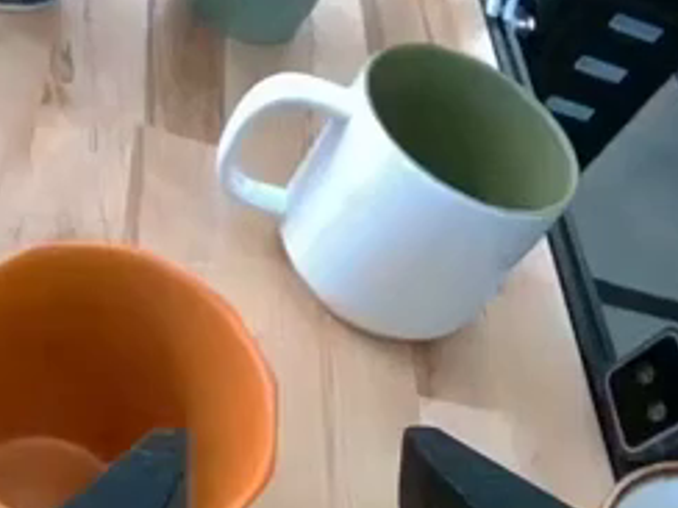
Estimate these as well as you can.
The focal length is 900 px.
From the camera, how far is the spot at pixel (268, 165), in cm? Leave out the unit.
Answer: 44.0
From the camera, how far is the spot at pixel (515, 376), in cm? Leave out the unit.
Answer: 42.1
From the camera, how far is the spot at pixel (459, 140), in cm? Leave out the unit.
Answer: 41.4
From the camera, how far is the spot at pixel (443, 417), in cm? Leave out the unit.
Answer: 38.5
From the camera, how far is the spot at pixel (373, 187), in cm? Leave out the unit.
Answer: 35.0
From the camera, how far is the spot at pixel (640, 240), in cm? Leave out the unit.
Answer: 228.9
